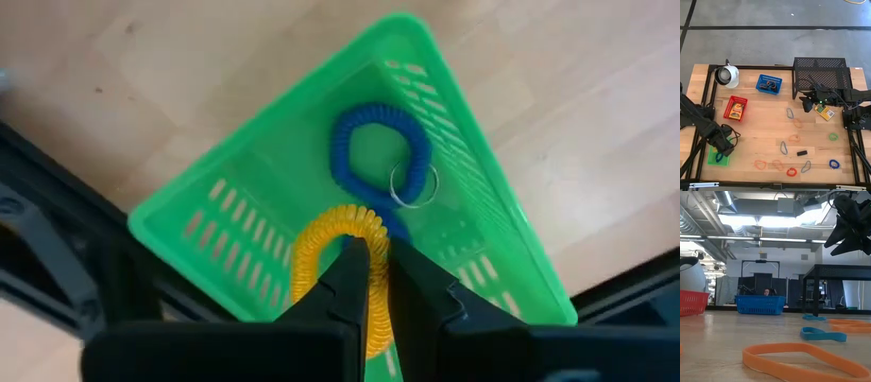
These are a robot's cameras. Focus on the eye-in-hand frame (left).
Euclidean distance the yellow coil near (318, 238) to the green tray near (222, 212) (centimeters) = 6.6
how much farther the spot at (53, 155) is than the spot at (429, 85) (centimeters) = 5.6
depth at the spot at (195, 235) (centimeters) = 13.5
spatial distance the spot at (229, 233) to the spot at (86, 267) (centimeters) = 6.5
the spot at (86, 267) camera distance (centimeters) = 14.9
sensor-to-yellow coil near (318, 238) distance (centimeters) = 10.7
the green tray near (222, 212) depth value (centimeters) = 15.3
